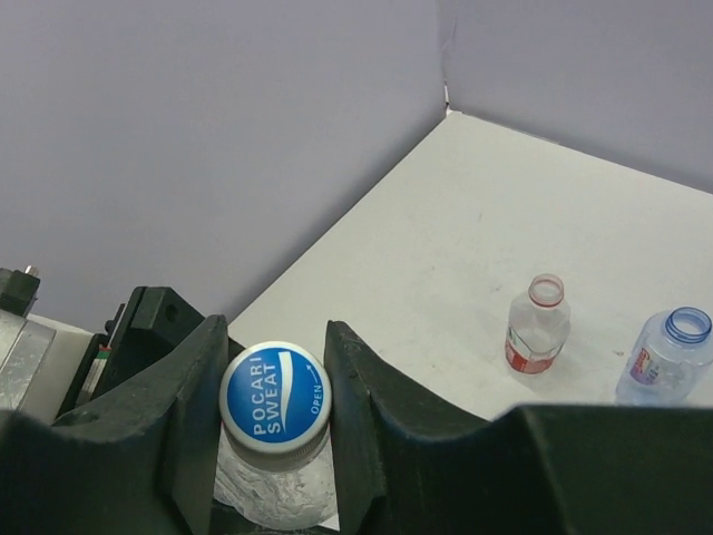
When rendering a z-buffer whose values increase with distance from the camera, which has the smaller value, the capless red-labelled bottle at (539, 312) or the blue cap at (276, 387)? The blue cap.
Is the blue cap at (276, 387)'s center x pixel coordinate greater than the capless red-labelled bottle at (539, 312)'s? No.
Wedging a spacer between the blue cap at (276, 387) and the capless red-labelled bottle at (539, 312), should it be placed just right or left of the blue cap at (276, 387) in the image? Right.
